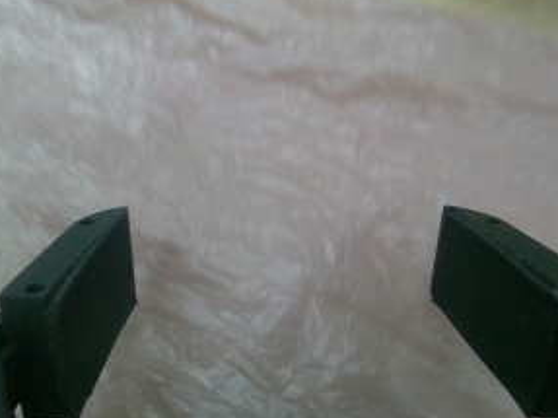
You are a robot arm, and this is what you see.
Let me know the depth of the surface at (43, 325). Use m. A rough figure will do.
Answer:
0.06 m
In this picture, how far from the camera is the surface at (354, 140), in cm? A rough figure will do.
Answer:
15 cm
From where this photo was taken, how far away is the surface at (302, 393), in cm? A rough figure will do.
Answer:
11 cm
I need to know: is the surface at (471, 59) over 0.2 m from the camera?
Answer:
Nope
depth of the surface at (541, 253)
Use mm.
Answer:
80 mm
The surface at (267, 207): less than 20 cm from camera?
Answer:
Yep
